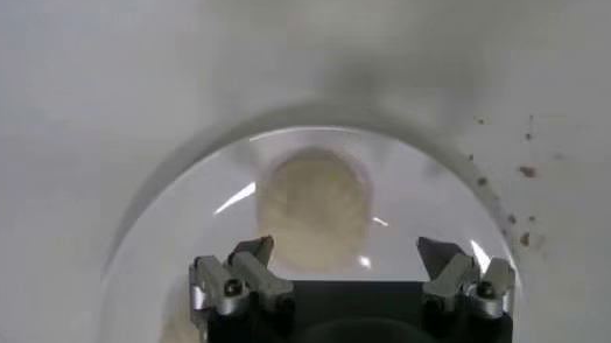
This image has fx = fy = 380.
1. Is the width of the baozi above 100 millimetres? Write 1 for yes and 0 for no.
0
